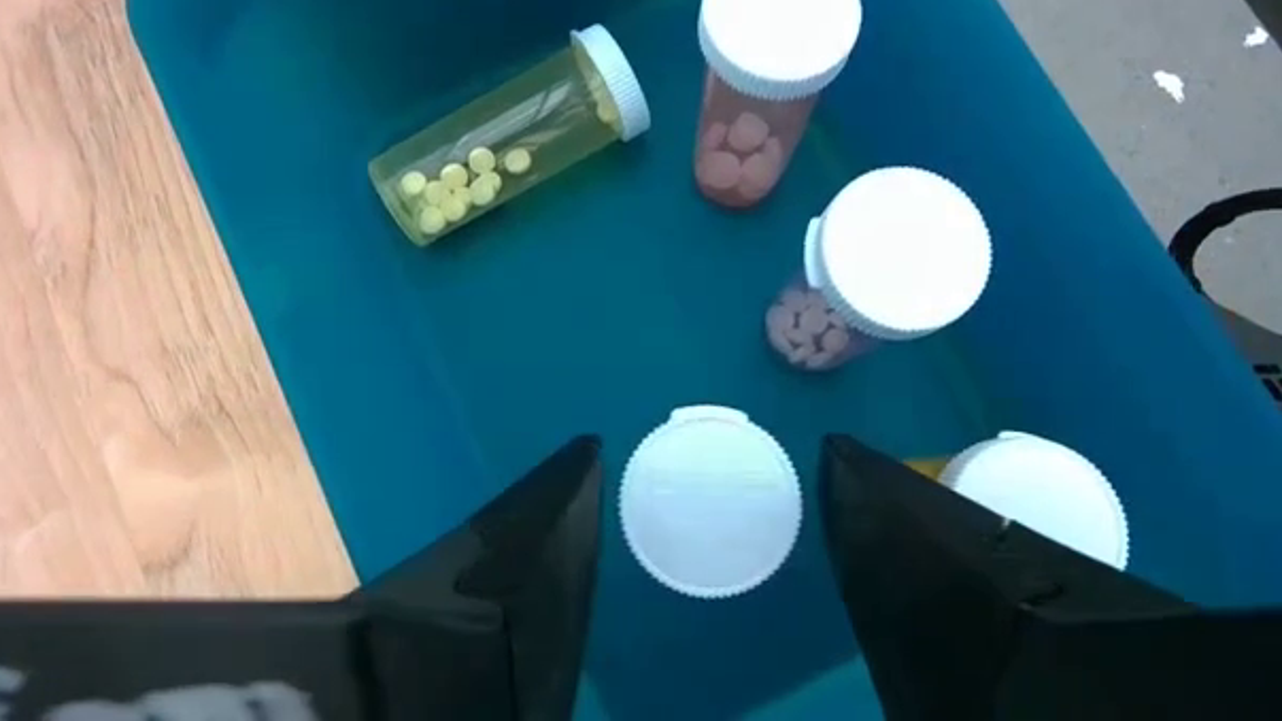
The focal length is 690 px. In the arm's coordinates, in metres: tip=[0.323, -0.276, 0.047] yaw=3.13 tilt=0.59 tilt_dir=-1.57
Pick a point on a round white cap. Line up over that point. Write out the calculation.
Round white cap: pixel (709, 483)
Where the gripper would land: (708, 458)
Error right in the picture: about -0.001 m
Error up in the picture: about -0.004 m
Picture right, in the arm's axes = (cos(yaw), sin(yaw)) = (cos(3.13), sin(3.13)) = (-1.000, 0.012)
Picture up, in the arm's axes = (-sin(yaw), cos(yaw)) = (-0.012, -1.000)
Move = error right * picture right + error up * picture up = -0.001 * (-1.000, 0.012) + (-0.004) * (-0.012, -1.000) = (0.001, 0.004) m
New position = tip + move = (0.323, -0.276) + (0.001, 0.004) = (0.324, -0.272) m
Distance to move = sqrt(0.001^2 + 0.004^2) = 0.004 m
Already lined up (within 0.02 m)? 0.004 < 0.02, so yes
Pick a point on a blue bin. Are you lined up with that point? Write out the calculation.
Blue bin: pixel (519, 337)
Where the gripper would land: (708, 458)
Error right in the picture: about -0.040 m
Error up in the picture: about 0.033 m
Picture right, in the arm's axes = (cos(yaw), sin(yaw)) = (cos(3.13), sin(3.13)) = (-1.000, 0.012)
Picture up, in the arm's axes = (-sin(yaw), cos(yaw)) = (-0.012, -1.000)
Move = error right * picture right + error up * picture up = -0.040 * (-1.000, 0.012) + 0.033 * (-0.012, -1.000) = (0.040, -0.033) m
New position = tip + move = (0.323, -0.276) + (0.040, -0.033) = (0.363, -0.309) m
Distance to move = sqrt(0.040^2 + (-0.033)^2) = 0.052 m
Lined up (within 0.02 m)? 0.052 >= 0.02, so no
